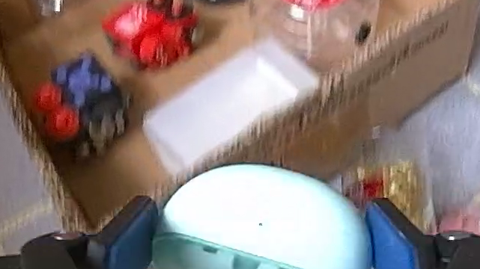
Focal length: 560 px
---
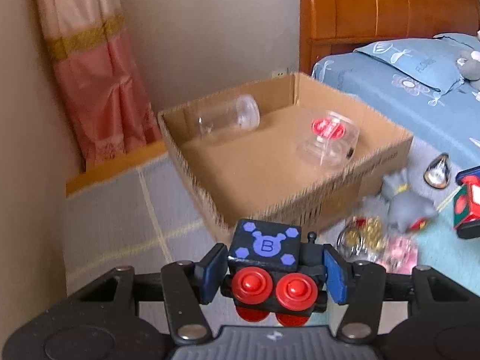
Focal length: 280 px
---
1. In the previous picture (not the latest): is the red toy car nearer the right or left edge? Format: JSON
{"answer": "left"}
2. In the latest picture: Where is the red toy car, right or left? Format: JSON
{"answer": "right"}
